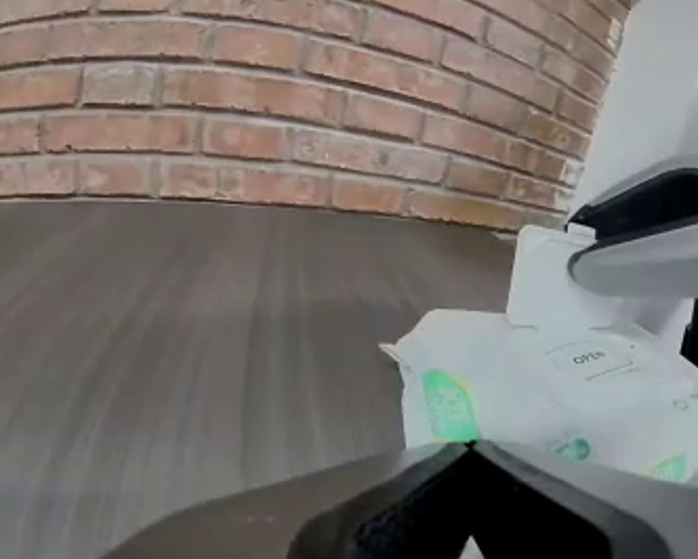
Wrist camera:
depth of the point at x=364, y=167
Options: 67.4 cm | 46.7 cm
46.7 cm

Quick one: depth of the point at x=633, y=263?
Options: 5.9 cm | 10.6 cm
10.6 cm

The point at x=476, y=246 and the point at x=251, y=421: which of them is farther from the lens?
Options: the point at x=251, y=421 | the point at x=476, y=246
the point at x=476, y=246

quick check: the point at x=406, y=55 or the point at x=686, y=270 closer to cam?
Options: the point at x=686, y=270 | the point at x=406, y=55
the point at x=686, y=270

